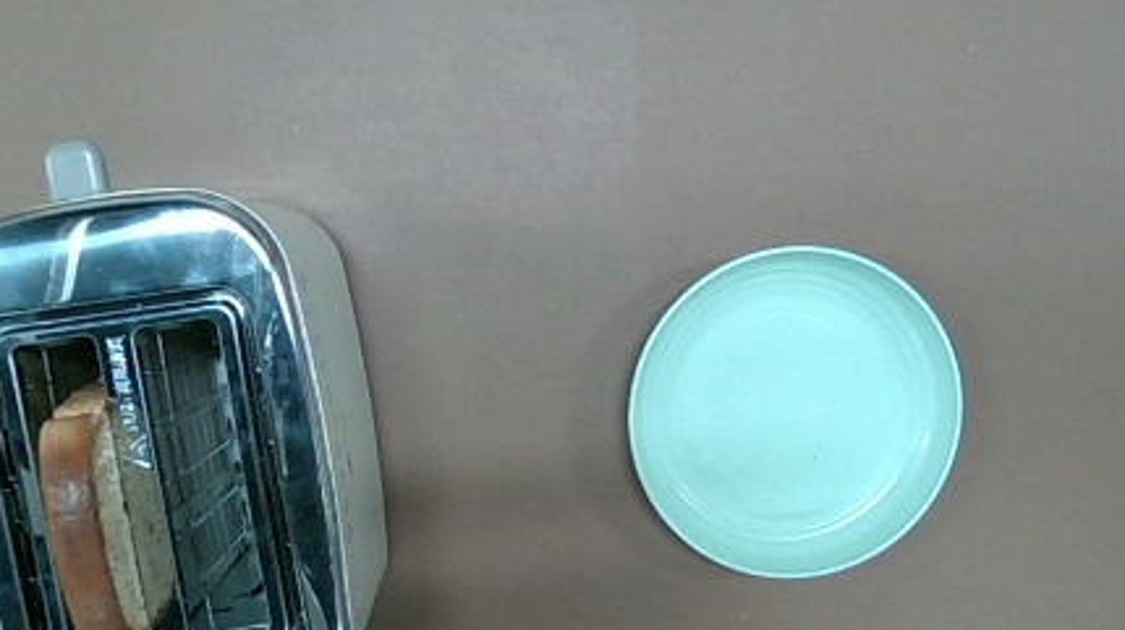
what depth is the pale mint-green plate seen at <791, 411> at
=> about 61.0 centimeters
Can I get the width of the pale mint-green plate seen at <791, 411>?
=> about 19.8 centimeters
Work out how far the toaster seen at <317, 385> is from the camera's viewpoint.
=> about 43.6 centimeters
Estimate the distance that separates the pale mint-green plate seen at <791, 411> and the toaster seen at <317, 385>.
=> about 30.7 centimeters
